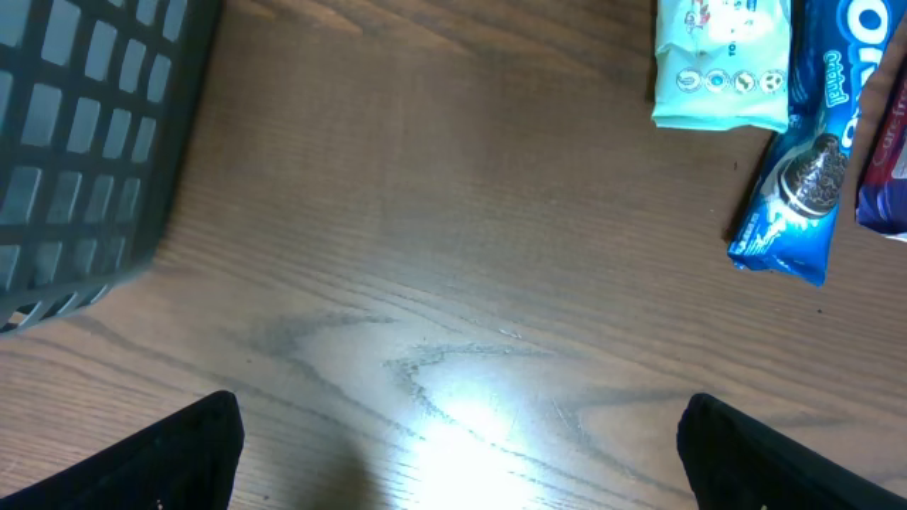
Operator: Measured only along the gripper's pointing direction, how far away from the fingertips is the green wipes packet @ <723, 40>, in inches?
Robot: 8.5
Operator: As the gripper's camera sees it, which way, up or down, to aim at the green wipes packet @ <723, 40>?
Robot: up
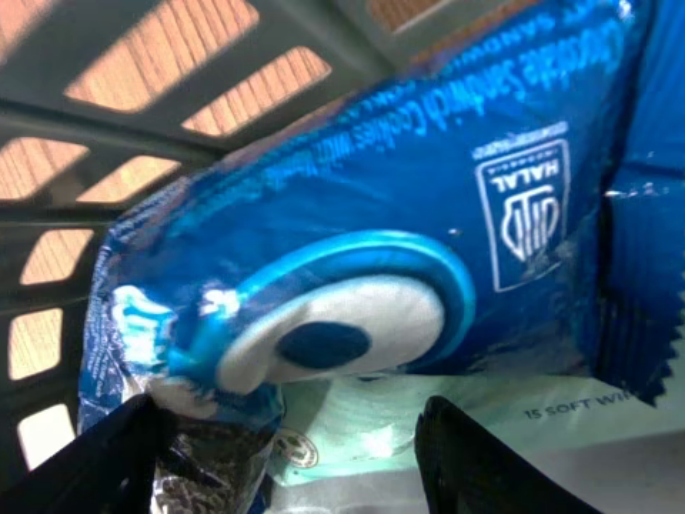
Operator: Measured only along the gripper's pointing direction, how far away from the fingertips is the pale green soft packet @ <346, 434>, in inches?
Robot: 0.2
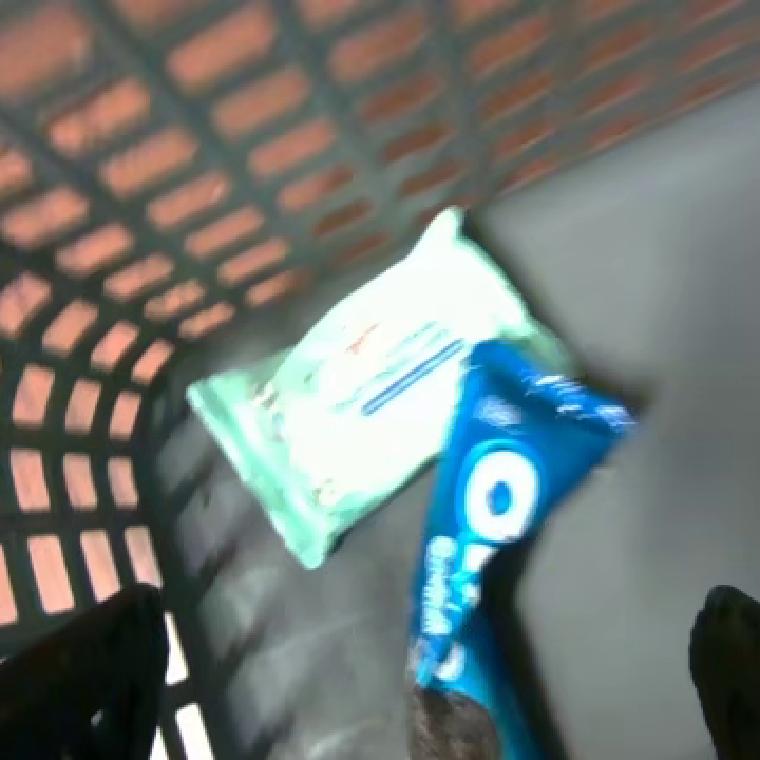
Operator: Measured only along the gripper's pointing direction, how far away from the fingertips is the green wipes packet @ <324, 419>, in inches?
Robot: 6.2
